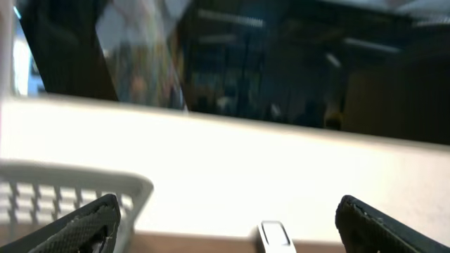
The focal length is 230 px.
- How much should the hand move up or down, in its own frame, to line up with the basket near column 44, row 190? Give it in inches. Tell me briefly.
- Shift 7.5 inches down.
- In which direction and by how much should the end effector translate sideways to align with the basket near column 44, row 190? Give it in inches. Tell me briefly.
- Just about 12.0 inches left.
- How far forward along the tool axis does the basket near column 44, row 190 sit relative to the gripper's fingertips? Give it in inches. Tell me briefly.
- 8.7 inches or so.
